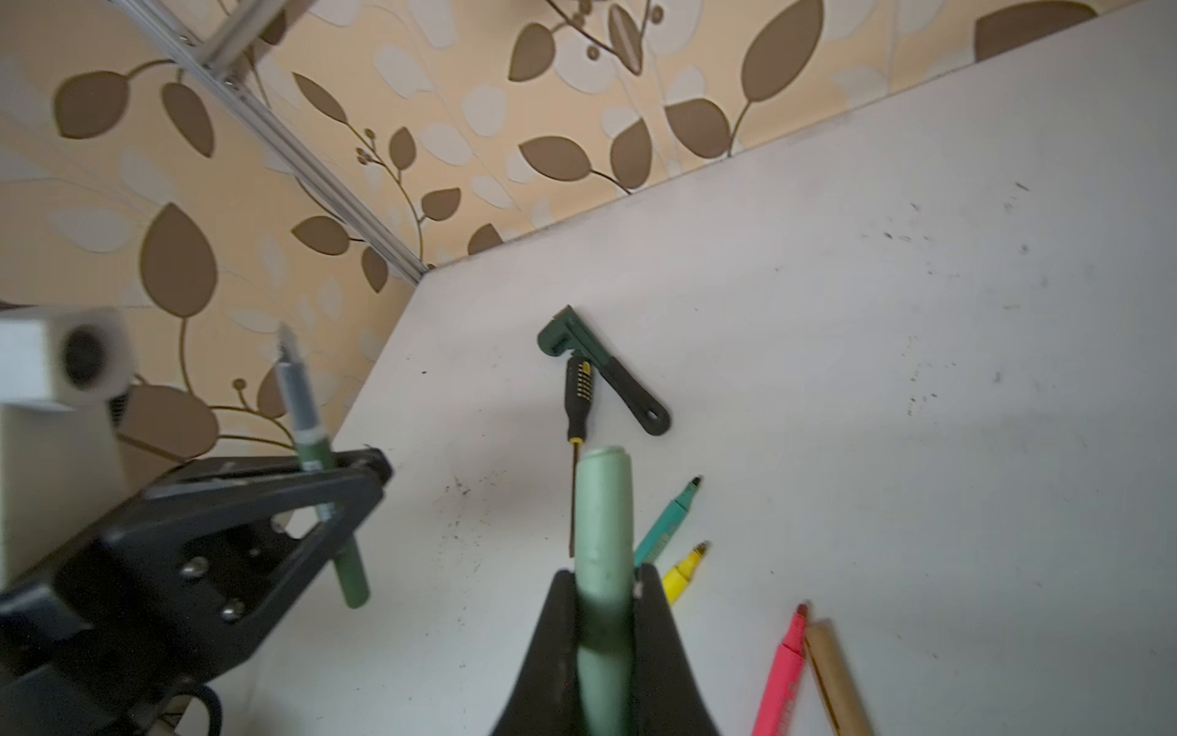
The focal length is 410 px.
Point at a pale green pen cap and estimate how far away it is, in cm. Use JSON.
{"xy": [604, 509], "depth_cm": 8.6}
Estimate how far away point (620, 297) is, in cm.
51.2
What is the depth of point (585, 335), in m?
0.474
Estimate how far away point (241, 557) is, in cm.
16.5
